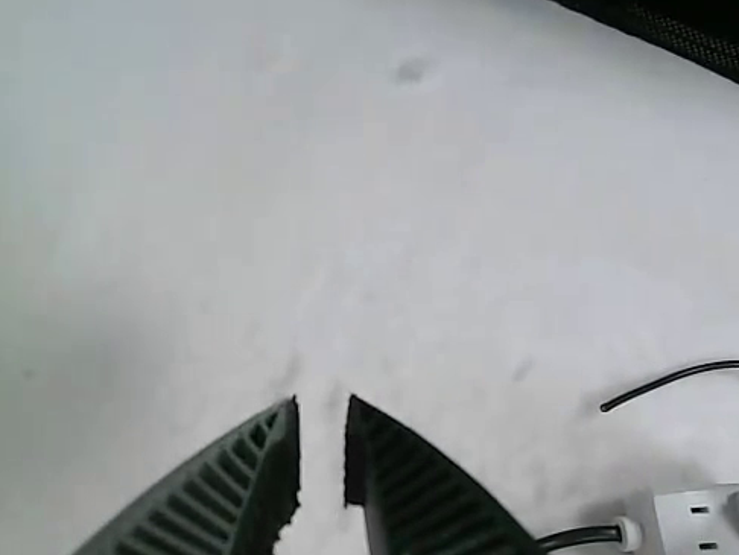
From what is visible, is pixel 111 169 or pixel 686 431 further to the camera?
pixel 111 169

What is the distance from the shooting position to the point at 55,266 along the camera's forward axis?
0.28 m

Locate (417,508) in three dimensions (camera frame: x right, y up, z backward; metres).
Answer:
(0.007, -0.034, -0.100)

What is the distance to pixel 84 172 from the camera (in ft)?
1.00

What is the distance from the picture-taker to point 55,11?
0.36 metres

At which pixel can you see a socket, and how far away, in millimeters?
[691,520], 243 millimeters

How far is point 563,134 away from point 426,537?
30.3cm

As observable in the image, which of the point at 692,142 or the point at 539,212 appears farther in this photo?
the point at 692,142

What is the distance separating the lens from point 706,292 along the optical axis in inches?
12.54

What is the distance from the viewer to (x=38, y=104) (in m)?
0.32

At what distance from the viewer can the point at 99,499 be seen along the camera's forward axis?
0.23 m

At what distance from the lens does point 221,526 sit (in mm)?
94

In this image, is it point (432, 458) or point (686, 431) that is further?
point (686, 431)

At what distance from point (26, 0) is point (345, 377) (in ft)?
0.88

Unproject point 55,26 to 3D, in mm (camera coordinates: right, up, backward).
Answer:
(-162, 129, -353)

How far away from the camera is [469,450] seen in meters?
0.26

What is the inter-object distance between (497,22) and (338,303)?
215 millimetres

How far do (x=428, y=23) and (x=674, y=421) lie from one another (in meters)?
0.25
